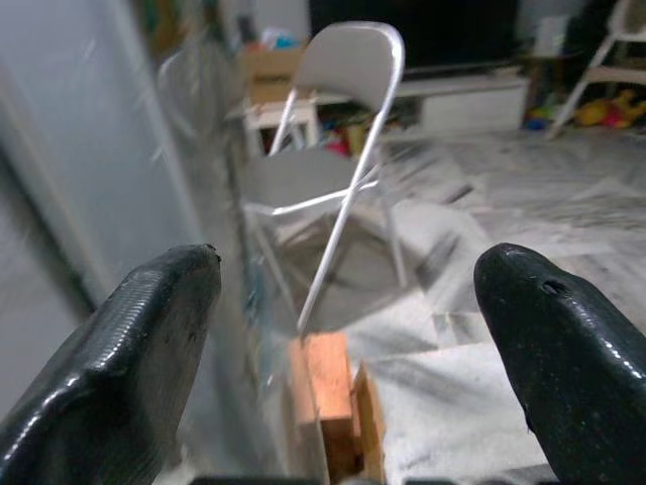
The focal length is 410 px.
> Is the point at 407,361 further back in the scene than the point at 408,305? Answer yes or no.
no
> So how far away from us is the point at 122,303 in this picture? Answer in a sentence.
It's roughly 0.068 m from the lens.
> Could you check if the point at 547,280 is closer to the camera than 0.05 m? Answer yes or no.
no
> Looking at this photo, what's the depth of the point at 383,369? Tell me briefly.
1.040 m.
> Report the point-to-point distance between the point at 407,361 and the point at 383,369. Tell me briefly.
Looks like 0.068 m.
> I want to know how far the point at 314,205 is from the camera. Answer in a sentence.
I'd say 0.968 m.
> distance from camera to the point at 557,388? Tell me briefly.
Somewhere near 0.071 m.
